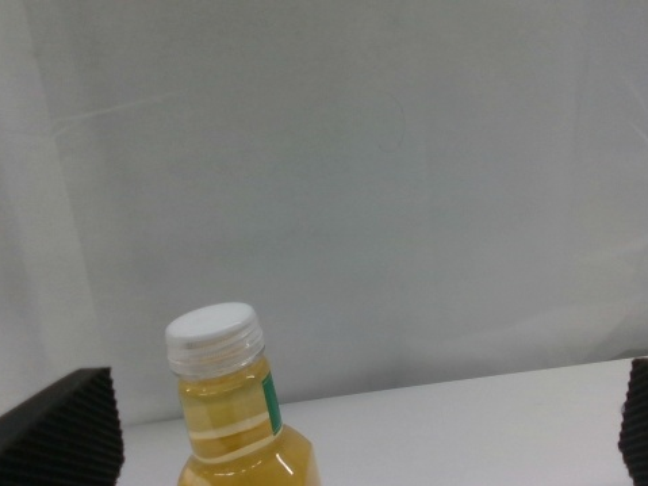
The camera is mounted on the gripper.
how far should the hand go to the side and up or down to be in front of the bottle at [250, 451]
I need it in cm. left 4.6 and down 9.2
With respect to the gripper, is the white cap at [214, 340] located on the left or on the right? left
How far ahead along the tool axis is the white cap at [214, 340] from the TCP in cm? Digits only. 10.9
How far is it, along the gripper's heading, from the fingertips to the bottle at [250, 451] in cm? Digits only. 10.4
